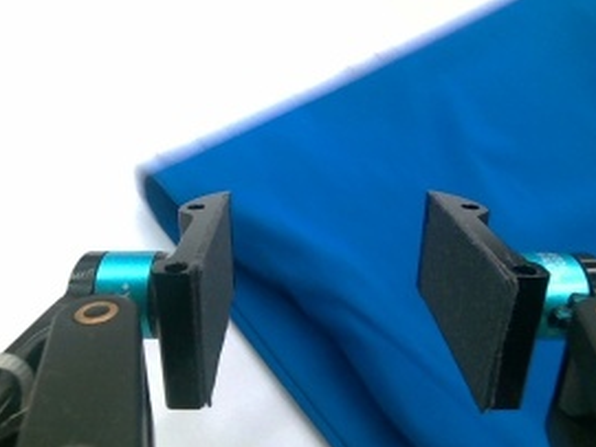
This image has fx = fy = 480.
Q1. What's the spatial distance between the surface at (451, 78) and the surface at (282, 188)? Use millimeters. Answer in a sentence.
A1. Measured point to point, the surface at (451, 78) and the surface at (282, 188) are 120 mm apart.

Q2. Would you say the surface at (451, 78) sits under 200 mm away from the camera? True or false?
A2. false

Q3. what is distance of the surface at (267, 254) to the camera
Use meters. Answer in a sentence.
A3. Seen from the camera, the surface at (267, 254) lies at a depth of 0.175 m.

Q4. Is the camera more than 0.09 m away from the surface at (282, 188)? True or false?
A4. true

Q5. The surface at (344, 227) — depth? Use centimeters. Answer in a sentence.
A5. The surface at (344, 227) is at a depth of 19.0 cm.

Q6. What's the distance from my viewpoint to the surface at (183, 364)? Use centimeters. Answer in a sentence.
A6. The surface at (183, 364) appears at a camera distance of 8.2 cm.

